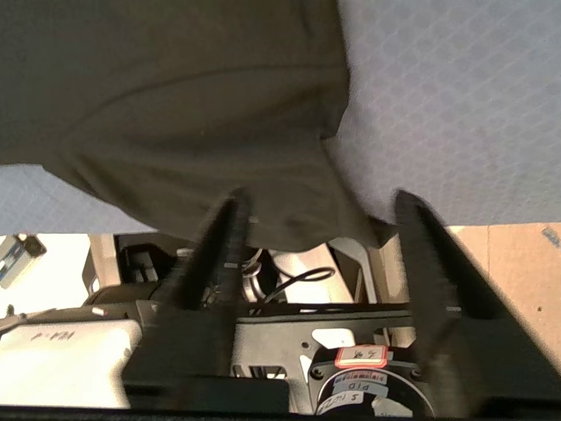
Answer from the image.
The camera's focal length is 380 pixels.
Query: Could you figure out which of the spot at pixel <313, 378> and the spot at pixel <405, 19> is farther away?
Result: spot at pixel <313, 378>
Query: depth of the spot at pixel <87, 151>
Answer in millimeters. Just the number.
Result: 213
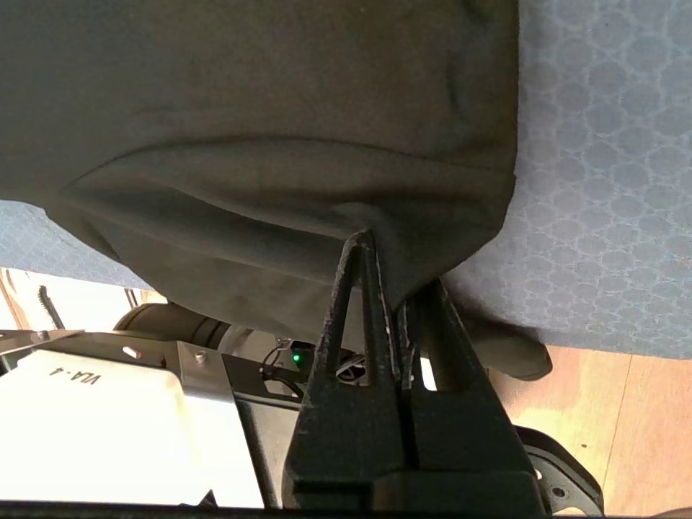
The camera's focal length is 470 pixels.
Query: Could you figure out which of the spot at pixel <501, 196> and the spot at pixel <513, 344> is farther away?
Result: spot at pixel <513, 344>
Query: depth of the spot at pixel <148, 148>
Answer in millimeters. Just the number.
Result: 161
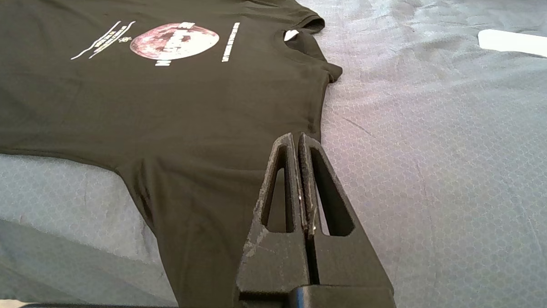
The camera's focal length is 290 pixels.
Query: Could you figure out which of the spot at pixel <153, 42> and the spot at pixel <322, 98> is farther away?
Result: spot at pixel <153, 42>
Query: depth of the spot at pixel <307, 119>
Answer in millimeters. Just the number.
Result: 309
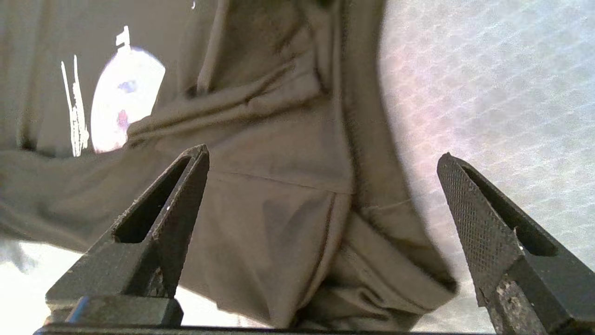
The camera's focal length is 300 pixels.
Query: Could you figure out which of the spot at pixel <60, 46> and the spot at pixel <128, 60> is farther away?
Result: spot at pixel <60, 46>
Query: depth of the spot at pixel <294, 291>
Answer in millimeters. Just the number.
Result: 183
